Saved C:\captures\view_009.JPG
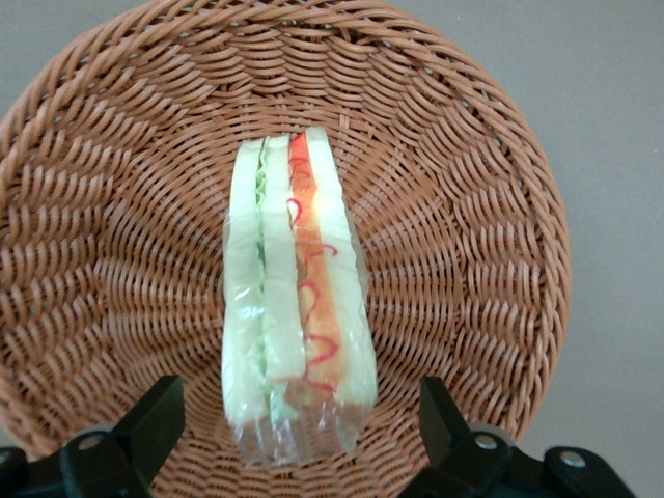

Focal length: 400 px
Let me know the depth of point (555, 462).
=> around 96 millimeters
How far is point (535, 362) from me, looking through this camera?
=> around 207 millimeters
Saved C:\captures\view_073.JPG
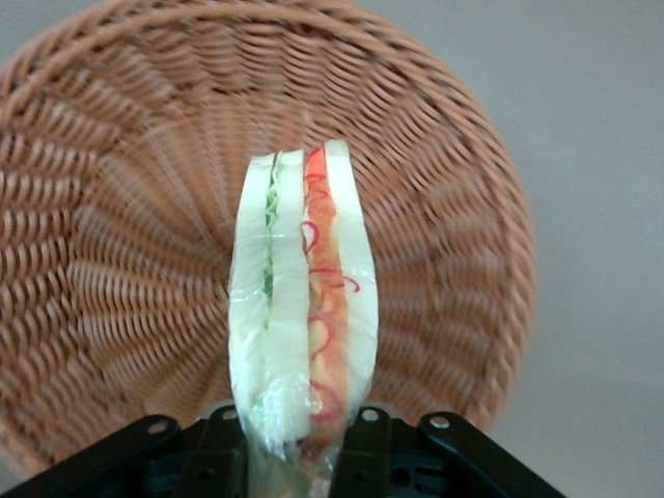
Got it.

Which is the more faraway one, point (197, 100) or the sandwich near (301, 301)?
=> point (197, 100)
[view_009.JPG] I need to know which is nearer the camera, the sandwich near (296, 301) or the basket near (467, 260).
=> the sandwich
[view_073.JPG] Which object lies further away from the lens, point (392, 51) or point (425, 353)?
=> point (425, 353)
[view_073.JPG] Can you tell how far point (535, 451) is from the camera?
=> around 278 millimeters
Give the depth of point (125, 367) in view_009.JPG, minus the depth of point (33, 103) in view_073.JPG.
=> 61 millimeters
